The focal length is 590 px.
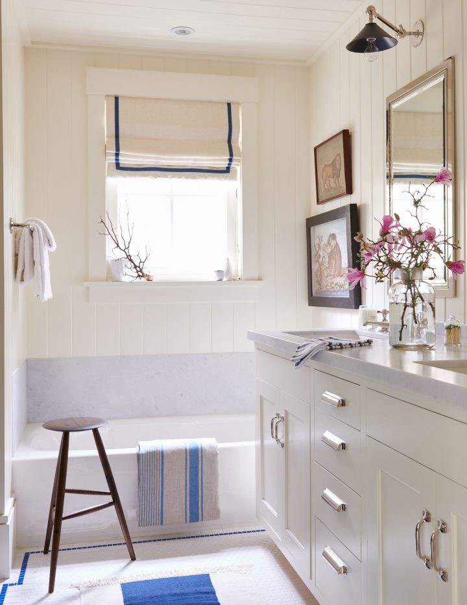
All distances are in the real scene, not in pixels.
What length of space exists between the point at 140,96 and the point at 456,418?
275 centimetres

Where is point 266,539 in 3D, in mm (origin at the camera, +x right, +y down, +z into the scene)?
(152, 1076, 2686)

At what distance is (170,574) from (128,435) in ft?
3.24

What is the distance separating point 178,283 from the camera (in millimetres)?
3344

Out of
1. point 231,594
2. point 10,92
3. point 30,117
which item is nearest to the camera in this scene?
point 231,594

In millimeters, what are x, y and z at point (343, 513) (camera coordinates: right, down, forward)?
(311, 596, 1676)

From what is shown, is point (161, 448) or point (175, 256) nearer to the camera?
point (161, 448)

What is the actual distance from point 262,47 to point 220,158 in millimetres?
645

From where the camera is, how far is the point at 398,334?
1846 mm

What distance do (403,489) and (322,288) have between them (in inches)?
79.7

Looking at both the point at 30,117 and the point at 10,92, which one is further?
the point at 30,117

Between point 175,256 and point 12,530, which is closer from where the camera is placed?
point 12,530

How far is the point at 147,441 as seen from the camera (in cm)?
286

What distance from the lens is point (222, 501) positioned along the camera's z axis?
9.24 feet

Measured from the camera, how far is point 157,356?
3.37 m

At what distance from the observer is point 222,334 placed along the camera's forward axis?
3.46 metres

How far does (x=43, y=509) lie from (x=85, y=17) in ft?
7.71

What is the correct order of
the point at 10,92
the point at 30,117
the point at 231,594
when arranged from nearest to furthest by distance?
1. the point at 231,594
2. the point at 10,92
3. the point at 30,117

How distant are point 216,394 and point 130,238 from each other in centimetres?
102

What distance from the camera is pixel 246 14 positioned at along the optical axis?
2.89m

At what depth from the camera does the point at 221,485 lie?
2.81 metres

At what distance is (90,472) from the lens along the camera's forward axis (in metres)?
2.69

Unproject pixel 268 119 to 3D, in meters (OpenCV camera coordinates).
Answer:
(0.21, -1.08, 3.50)
